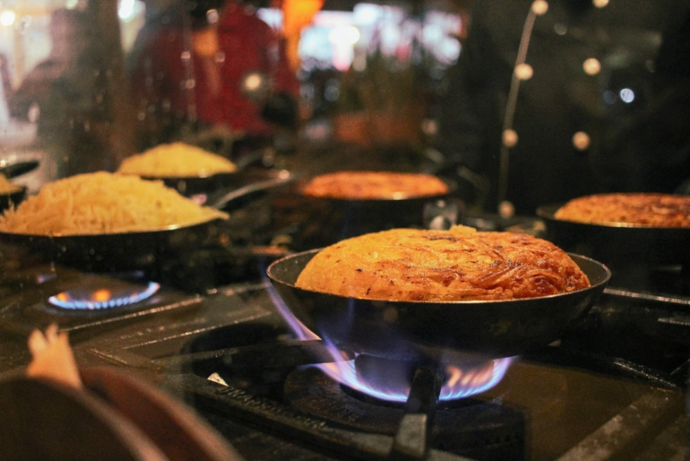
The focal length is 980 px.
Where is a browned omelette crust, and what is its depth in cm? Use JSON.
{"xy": [442, 266], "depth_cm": 77.4}
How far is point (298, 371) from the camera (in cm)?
84.6
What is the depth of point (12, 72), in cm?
98.7
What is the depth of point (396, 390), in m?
0.790
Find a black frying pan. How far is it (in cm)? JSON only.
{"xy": [436, 318], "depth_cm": 70.6}
